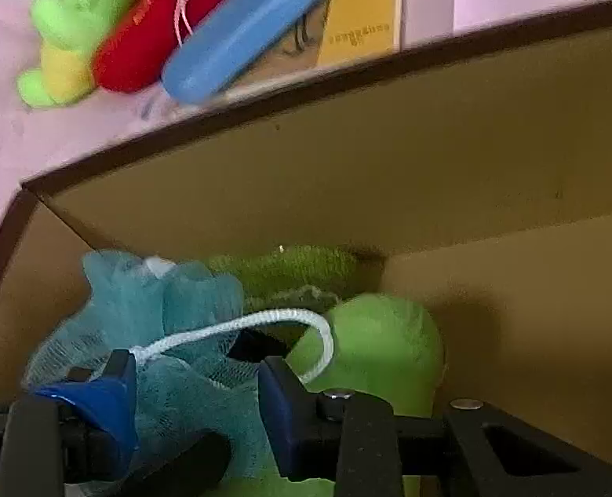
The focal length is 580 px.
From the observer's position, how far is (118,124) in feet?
1.607

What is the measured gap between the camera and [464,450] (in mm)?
79

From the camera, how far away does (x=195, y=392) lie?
152 millimetres

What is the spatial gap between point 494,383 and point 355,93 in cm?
12.5

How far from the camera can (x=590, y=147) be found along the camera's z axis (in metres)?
0.210

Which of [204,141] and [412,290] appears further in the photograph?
[412,290]

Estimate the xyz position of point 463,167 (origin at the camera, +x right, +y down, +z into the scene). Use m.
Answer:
(0.063, -0.031, 0.227)

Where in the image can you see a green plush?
(377,348)

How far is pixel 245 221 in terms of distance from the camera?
0.874 feet

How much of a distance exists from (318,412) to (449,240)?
178 mm

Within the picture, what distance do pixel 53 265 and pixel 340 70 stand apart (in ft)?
0.552

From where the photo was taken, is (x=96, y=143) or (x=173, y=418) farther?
(x=96, y=143)

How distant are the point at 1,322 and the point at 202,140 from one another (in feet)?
0.398

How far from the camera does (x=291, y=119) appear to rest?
0.217 m

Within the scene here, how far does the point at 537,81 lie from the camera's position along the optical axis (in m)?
0.190

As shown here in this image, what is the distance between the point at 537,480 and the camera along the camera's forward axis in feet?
0.226

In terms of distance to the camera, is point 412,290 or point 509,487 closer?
point 509,487

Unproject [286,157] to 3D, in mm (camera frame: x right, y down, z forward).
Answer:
(-7, -36, 233)
